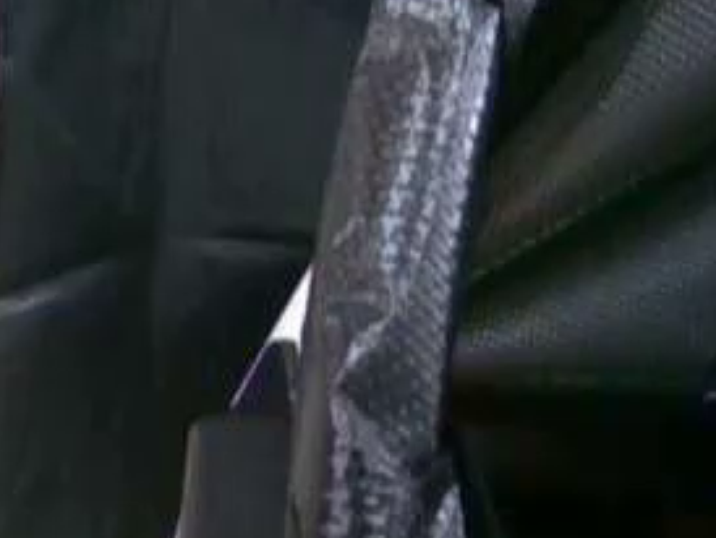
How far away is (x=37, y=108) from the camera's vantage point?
0.268 meters

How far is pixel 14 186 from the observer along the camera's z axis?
0.887ft

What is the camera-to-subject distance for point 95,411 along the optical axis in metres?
0.309

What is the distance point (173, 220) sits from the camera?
308mm

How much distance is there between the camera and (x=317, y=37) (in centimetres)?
33.9

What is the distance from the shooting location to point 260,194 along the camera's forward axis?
1.080ft

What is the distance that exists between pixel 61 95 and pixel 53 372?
76mm

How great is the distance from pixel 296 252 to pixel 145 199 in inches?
2.76

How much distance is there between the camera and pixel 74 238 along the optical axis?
28.7 centimetres

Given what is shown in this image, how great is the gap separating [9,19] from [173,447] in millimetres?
143

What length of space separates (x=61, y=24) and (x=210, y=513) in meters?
0.195

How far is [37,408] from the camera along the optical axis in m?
0.296

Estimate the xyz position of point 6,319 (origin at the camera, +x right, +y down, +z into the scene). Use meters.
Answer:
(-0.123, 0.013, 0.283)

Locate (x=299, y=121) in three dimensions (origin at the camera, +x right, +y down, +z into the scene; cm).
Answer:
(-2.4, -4.3, 33.8)
